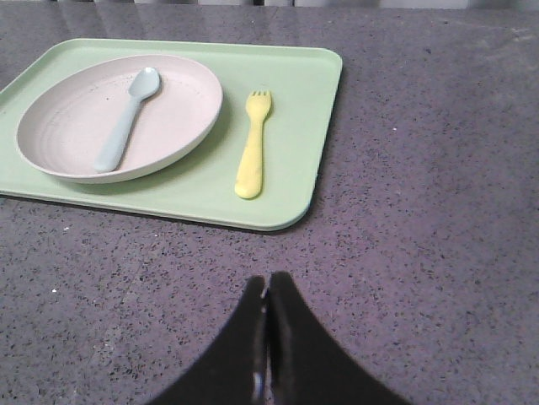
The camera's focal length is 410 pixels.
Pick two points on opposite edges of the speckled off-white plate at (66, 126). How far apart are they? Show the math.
Actual size ≈ 19.2 cm
Edges: (21, 153), (221, 86)
Size in pixels = √((221 - 21)² + (153 - 86)²) = 211 px
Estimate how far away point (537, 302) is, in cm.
26.6
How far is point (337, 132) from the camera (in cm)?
39.8
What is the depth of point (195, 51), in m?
0.521
